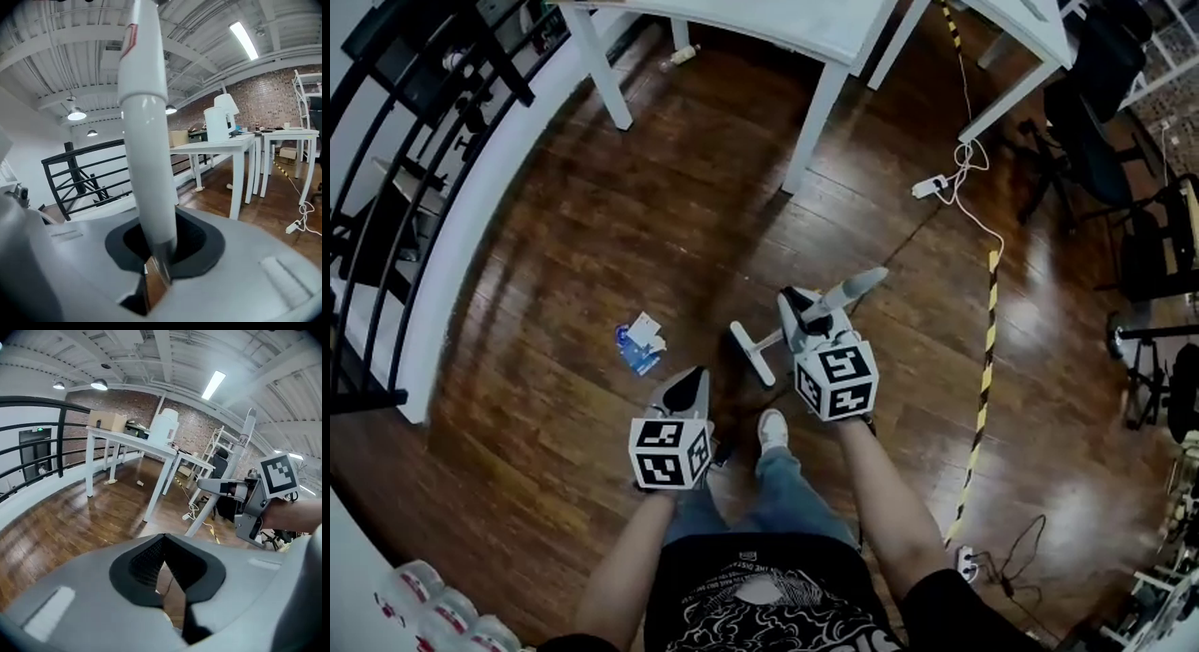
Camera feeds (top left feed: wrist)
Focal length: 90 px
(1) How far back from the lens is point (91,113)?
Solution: 360.1 centimeters
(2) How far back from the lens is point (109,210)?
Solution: 116.7 centimeters
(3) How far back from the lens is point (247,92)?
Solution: 177.0 centimeters
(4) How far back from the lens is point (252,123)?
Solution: 195.7 centimeters
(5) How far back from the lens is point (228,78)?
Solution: 202.5 centimeters
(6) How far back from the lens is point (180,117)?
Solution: 450.3 centimeters
